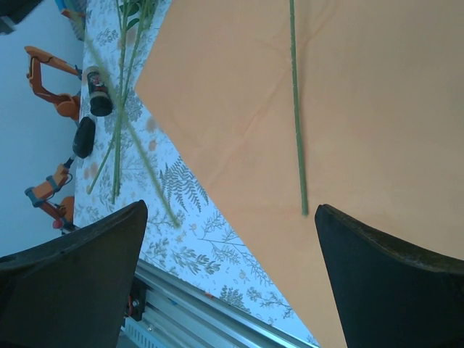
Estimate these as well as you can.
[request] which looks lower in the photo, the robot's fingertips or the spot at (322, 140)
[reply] The robot's fingertips
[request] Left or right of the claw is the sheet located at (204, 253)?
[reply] Left
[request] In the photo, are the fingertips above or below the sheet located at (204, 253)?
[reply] Above
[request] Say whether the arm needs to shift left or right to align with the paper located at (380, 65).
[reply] Right
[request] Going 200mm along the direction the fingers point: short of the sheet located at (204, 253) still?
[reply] Nope
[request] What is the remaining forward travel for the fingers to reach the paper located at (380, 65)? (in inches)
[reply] 6.7in
